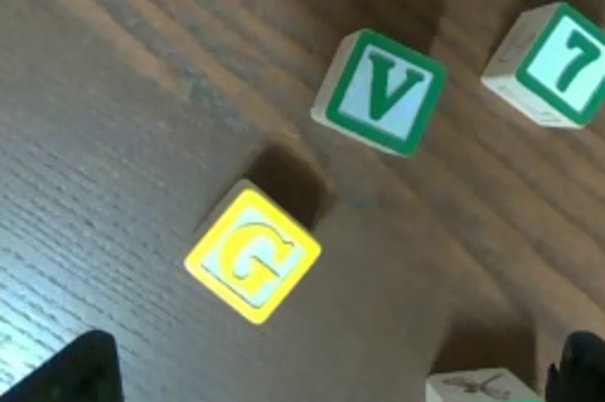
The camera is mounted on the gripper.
> How wide is the yellow cube located at (254, 257), for grasping purposes? Answer in a sentence.
A gripper closing on the yellow cube located at (254, 257) needs an opening of about 3 centimeters.
> Not the pixel distance, the real one: how far is the yellow cube located at (254, 257) from the green-edged cube located at (555, 65)? Answer in a sentence.
Going straight from the yellow cube located at (254, 257) to the green-edged cube located at (555, 65) covers 11 centimeters.
